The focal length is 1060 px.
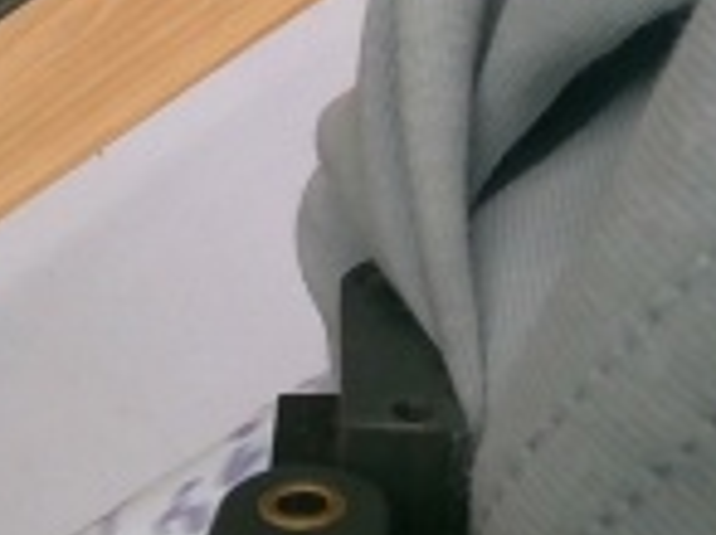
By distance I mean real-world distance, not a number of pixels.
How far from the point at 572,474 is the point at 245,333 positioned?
33.6 centimetres

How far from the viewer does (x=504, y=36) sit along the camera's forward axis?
89mm

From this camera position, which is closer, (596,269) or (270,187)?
(596,269)

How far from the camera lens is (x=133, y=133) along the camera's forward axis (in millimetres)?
433

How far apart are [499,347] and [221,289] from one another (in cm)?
32.5

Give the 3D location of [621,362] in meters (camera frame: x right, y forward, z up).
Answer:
(0.017, 0.068, -0.006)

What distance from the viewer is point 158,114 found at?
17.09 inches

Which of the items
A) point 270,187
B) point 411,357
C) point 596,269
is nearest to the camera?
point 596,269

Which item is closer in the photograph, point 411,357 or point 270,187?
point 411,357

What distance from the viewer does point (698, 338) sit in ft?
0.214

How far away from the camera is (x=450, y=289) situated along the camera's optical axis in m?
0.089

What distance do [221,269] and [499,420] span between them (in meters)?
0.340

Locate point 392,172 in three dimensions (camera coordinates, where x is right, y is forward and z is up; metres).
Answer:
(0.003, 0.092, 0.008)

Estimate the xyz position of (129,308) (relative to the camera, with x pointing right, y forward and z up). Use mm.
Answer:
(-89, 409, -16)

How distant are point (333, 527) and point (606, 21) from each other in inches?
1.78

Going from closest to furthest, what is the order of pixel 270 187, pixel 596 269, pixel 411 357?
pixel 596 269 < pixel 411 357 < pixel 270 187

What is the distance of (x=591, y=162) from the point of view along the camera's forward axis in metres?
0.092

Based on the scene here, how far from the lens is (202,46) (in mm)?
467

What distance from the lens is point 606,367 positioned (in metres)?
0.069

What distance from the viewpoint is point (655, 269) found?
0.220ft

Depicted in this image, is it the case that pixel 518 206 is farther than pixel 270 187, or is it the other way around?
pixel 270 187

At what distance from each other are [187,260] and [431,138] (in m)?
0.333
